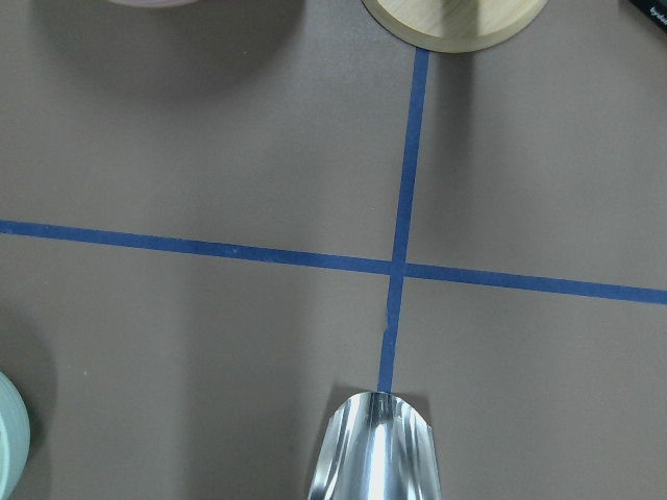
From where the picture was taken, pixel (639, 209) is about 34 cm away.
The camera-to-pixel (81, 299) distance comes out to 36 cm.
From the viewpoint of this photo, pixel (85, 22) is 36 cm away.
